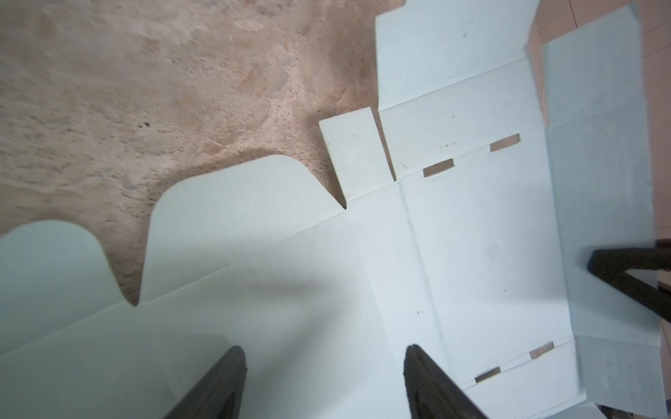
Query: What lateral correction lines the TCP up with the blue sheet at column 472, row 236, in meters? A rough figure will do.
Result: 0.10 m to the right or so.
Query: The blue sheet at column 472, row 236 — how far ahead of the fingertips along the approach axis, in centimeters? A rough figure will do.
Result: 7 cm or so.
